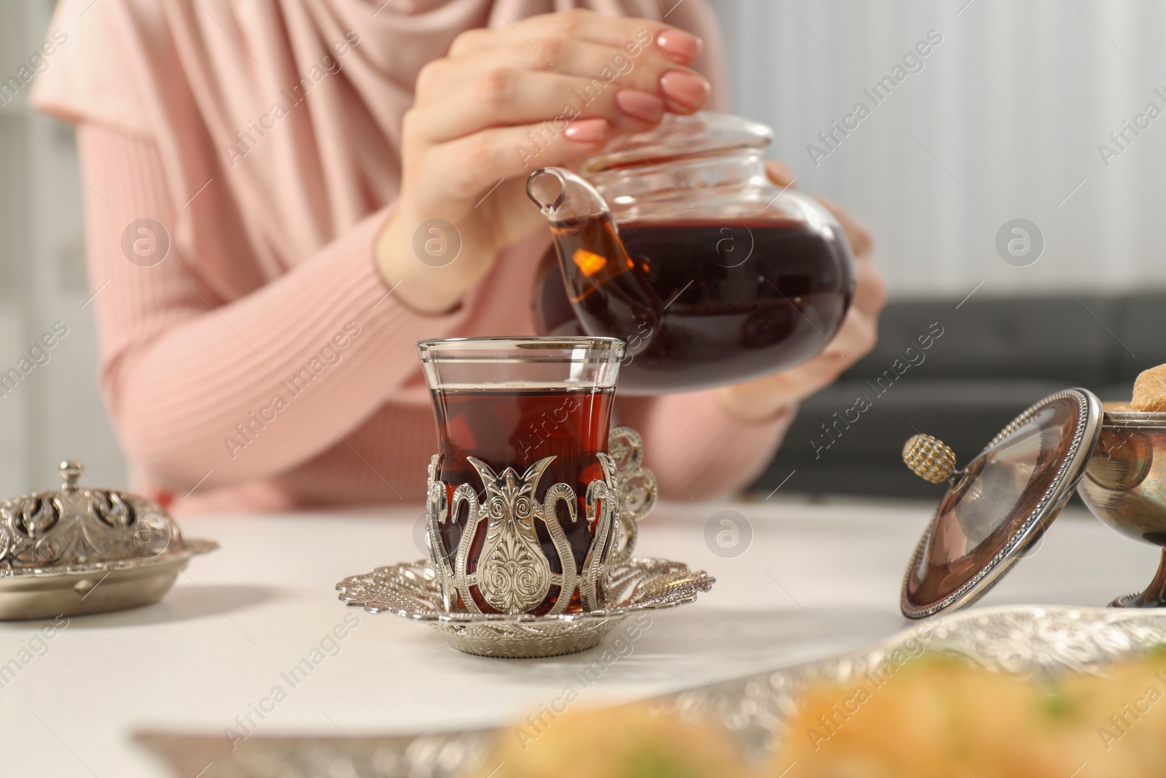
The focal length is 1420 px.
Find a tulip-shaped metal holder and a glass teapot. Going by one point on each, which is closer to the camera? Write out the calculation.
Tulip-shaped metal holder: at (517, 532), depth ≈ 43.4 cm
Glass teapot: at (691, 257), depth ≈ 53.9 cm
Depths: 43.4 < 53.9
Closer: tulip-shaped metal holder
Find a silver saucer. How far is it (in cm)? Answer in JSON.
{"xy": [525, 628], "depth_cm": 42.4}
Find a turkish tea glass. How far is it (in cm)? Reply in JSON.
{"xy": [520, 468], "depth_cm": 44.0}
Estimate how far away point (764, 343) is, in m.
0.557
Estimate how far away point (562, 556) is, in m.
0.437
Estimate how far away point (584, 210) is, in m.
0.517
